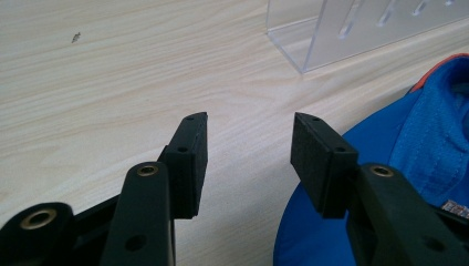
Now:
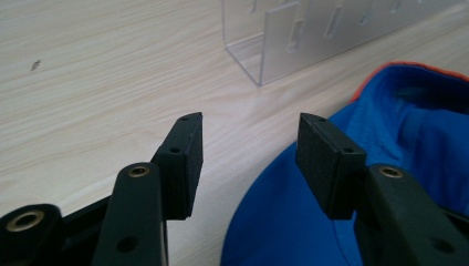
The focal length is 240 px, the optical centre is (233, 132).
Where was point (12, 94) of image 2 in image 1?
[55, 64]
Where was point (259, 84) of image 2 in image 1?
[302, 71]
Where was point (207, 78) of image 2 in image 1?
[248, 60]
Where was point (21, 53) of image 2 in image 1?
[62, 25]
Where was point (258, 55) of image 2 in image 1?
[301, 42]
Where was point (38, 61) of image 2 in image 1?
[78, 33]
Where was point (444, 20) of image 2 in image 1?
out of view
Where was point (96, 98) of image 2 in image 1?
[137, 72]
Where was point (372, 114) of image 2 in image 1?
[437, 104]
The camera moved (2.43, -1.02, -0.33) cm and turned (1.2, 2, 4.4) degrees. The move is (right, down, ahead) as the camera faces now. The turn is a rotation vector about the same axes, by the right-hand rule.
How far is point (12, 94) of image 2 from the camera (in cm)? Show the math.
Match in image 1: (55, 64)
Lens distortion: small
Corrected for the turn = (55, 64) rotated by (-1.2, -2, -4.4) degrees = (38, 82)
Shift in x = 38 - 12 = 26 px
Pixels from centre = 38 - 233 = -195 px
Depth = (focal length * move right - pixels from centre * move ahead) / shift = (240 * 2.43 - (-195) * (-0.33)) / 26 = (583.2 - 64.35) / 26 = 518.85 / 26 = 20.0 cm
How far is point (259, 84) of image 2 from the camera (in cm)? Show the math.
Match in image 1: (302, 71)
Lens distortion: small
Corrected for the turn = (302, 71) rotated by (-1.2, -2, -4.4) degrees = (288, 72)
Shift in x = 288 - 259 = 29 px
Pixels from centre = 288 - 233 = 55 px
Depth = (focal length * move right - pixels from centre * move ahead) / shift = (240 * 2.43 - 55 * (-0.33)) / 29 = (583.2 - (-18.15)) / 29 = 601.35 / 29 = 20.7 cm
